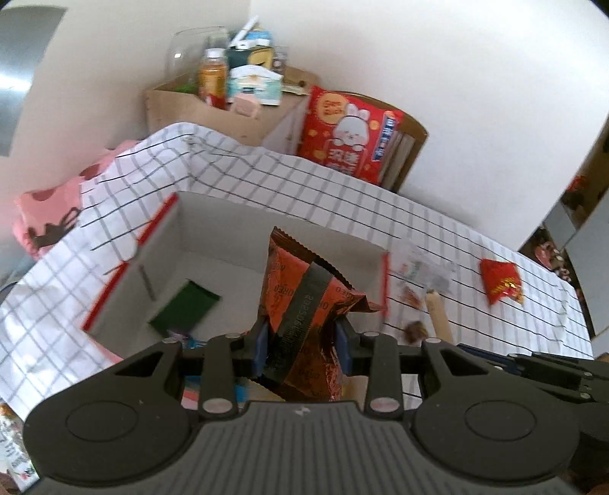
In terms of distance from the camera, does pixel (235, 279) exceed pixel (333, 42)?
nope
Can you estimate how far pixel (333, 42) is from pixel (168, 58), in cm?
65.8 centimetres
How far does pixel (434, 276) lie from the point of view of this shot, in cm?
42.1 centimetres
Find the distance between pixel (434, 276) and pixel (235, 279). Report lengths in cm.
30.5 centimetres
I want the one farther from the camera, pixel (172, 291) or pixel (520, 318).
pixel (520, 318)
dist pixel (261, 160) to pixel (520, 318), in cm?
63.5 centimetres
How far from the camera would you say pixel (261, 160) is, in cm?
57.6 centimetres
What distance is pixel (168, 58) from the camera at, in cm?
49.6 centimetres
